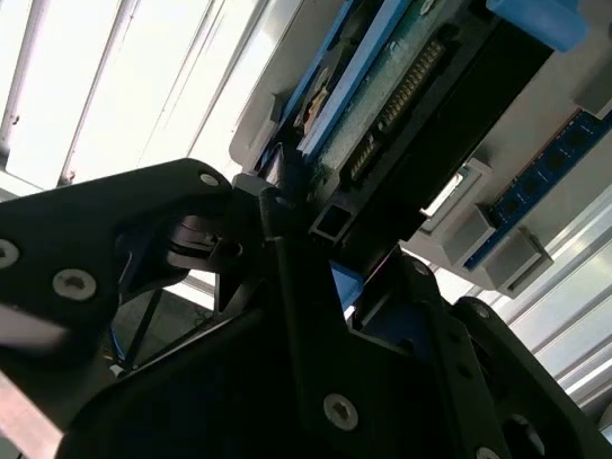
- What distance separates point [285, 74] from the camera, in cm? No need to be exact. Don't use digits.
- twenty-four centimetres
- distance from camera to point [318, 347], in cm? No need to be exact. Don't use digits.
- seven centimetres
- distance point [425, 55] and point [318, 347]
Report lengths in cm. No need to be exact. Don't use digits.
- seven centimetres
- For the log: distance between point [115, 230] and point [537, 271], in cm? No need to be exact. Don't use digits.
- twenty-seven centimetres
- Which of these two is further from the camera: point [537, 271], point [425, 55]?
- point [537, 271]
- Tell me the distance from the camera to point [115, 230]. Report lengths in cm. No need to be exact. Don't use digits.
- eight centimetres
- Is point [237, 412] located more distant from the camera compared to point [352, 94]?
- no
